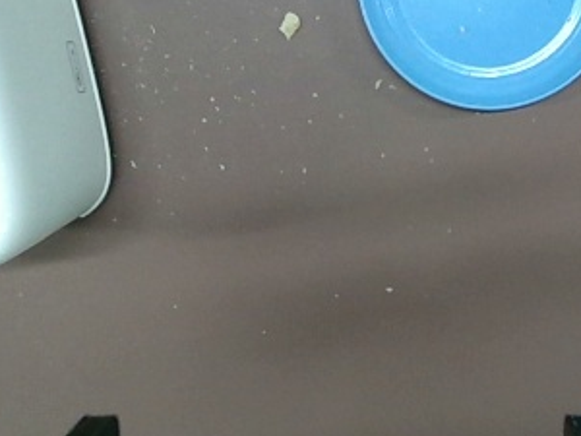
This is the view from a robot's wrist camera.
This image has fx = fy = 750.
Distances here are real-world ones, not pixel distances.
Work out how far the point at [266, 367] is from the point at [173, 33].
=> 28.3 centimeters
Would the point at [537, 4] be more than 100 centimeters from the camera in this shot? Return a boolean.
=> false
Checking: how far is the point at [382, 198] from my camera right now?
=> 59.9 centimeters
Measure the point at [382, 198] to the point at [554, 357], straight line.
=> 20.0 centimeters
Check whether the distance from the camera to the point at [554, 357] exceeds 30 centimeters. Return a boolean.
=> true
